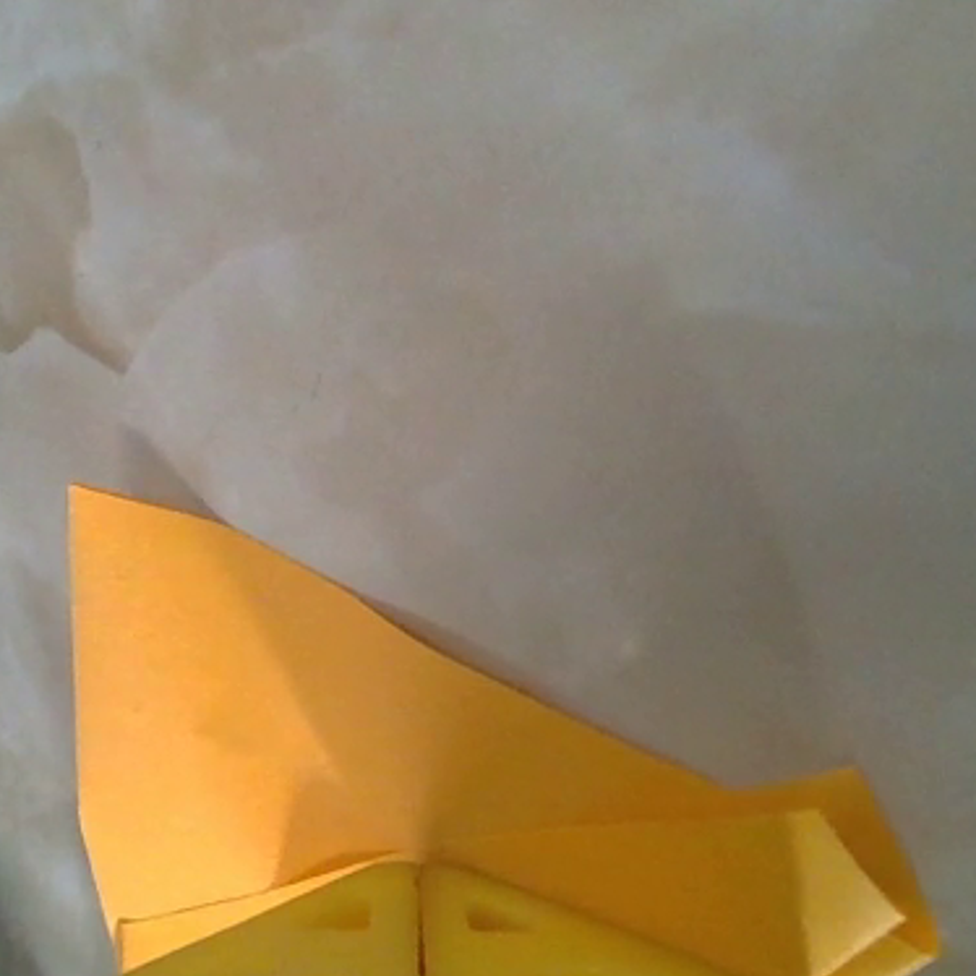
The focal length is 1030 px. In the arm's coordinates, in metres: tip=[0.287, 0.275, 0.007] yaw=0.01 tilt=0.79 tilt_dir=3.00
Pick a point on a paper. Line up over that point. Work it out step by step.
Paper: at (272, 739)
Spot straight below the gripper: (432, 910)
Offset right in the picture ≈ -0.020 m
Offset up in the picture ≈ 0.010 m
Picture right, in the arm's axes = (cos(yaw), sin(yaw)) = (cos(0.01), sin(0.01)) = (1.000, 0.010)
Picture up, in the arm's axes = (-sin(yaw), cos(yaw)) = (-0.010, 1.000)
Move = offset right × picture right + offset up × picture up = -0.020 × (1.000, 0.010) + 0.010 × (-0.010, 1.000) = (-0.020, 0.010) m
Goal = tip + move = (0.287, 0.275) + (-0.020, 0.010) = (0.267, 0.285) m
Distance to move = √((-0.020)² + 0.010²) = 0.022 m
Already lined up (within 0.02 m)? 0.022 ≥ 0.02, so no
